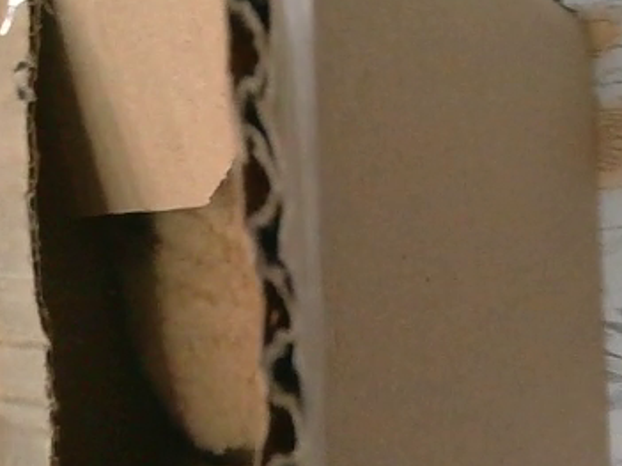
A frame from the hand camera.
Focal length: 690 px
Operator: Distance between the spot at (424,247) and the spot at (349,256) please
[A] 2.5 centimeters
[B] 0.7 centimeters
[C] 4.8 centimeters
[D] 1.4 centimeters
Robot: A
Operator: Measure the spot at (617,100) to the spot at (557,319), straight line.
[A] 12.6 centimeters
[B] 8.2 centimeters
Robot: B
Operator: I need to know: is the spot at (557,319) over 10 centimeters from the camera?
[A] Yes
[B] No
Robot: A
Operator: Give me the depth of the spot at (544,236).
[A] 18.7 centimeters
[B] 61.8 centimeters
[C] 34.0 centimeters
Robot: A
